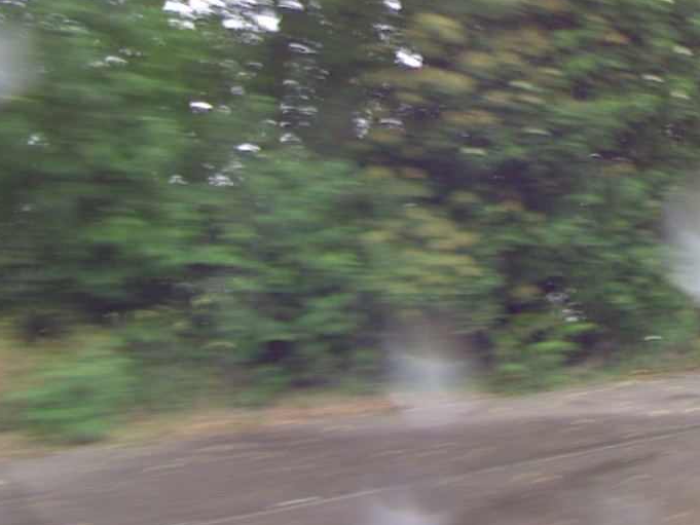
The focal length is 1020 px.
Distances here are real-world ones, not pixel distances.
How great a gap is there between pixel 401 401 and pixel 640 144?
3.84 metres

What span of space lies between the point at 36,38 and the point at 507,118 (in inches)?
156

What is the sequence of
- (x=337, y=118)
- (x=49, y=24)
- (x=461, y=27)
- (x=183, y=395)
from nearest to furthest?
(x=49, y=24), (x=183, y=395), (x=461, y=27), (x=337, y=118)

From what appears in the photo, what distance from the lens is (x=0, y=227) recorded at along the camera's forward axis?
25.5 feet

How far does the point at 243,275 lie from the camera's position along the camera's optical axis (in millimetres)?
7847

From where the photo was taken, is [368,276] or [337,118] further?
[337,118]

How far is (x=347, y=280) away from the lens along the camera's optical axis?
8315 mm

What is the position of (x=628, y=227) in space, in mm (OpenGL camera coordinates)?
(3191, 386, -11486)

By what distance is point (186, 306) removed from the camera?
8232mm

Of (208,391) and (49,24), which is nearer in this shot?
(49,24)

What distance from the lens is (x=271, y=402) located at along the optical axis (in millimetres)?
7935

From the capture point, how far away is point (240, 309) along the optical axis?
7697mm

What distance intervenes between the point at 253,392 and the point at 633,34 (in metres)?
4.86

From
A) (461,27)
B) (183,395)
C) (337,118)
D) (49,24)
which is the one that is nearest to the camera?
(49,24)

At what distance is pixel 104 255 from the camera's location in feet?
24.6

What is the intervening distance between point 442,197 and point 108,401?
12.1ft

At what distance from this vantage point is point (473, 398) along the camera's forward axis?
865 centimetres

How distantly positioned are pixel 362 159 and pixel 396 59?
947 mm

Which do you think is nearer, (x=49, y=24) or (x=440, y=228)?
(x=49, y=24)

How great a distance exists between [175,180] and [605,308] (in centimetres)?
423

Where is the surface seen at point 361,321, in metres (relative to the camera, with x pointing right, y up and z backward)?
(0.10, -0.47, -8.55)

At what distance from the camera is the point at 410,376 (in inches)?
342

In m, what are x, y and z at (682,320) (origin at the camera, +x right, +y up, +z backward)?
(3.53, -0.59, -10.67)
